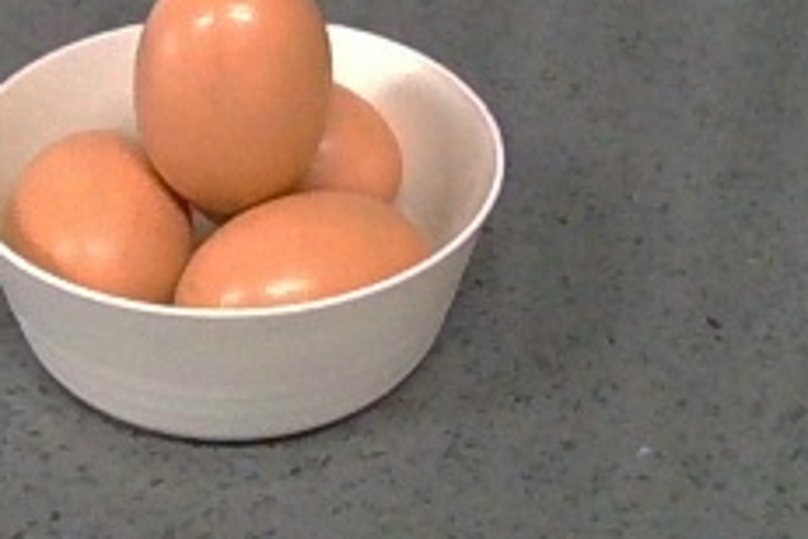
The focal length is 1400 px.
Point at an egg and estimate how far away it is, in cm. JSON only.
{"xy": [236, 50], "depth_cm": 28.7}
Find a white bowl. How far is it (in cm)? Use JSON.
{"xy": [229, 376], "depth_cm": 27.2}
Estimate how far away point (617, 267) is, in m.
0.35
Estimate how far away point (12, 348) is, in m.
0.32
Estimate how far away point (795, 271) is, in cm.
34.5
